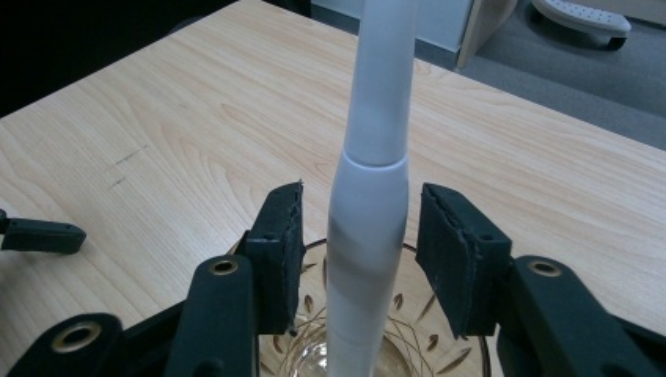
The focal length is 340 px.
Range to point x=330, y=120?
31.8 cm.
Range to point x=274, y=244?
7.1 cm.
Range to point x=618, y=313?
20.6 cm.
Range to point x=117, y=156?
29.7 cm.
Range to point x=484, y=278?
7.0 cm.
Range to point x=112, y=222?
25.5 cm.
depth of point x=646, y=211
25.0 cm.
